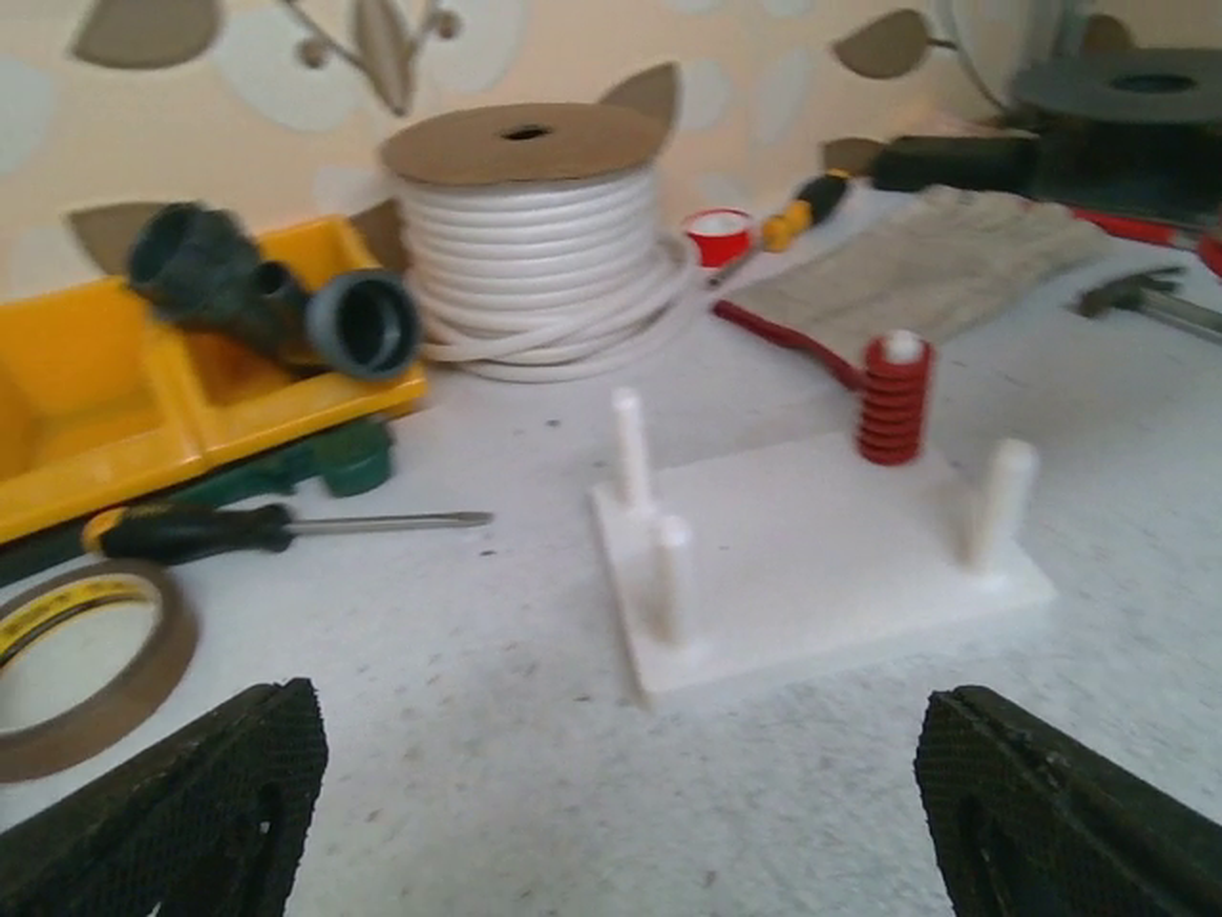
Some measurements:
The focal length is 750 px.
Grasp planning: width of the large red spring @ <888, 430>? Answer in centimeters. 2.5 centimeters
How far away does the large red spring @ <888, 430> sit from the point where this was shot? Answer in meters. 0.328 meters
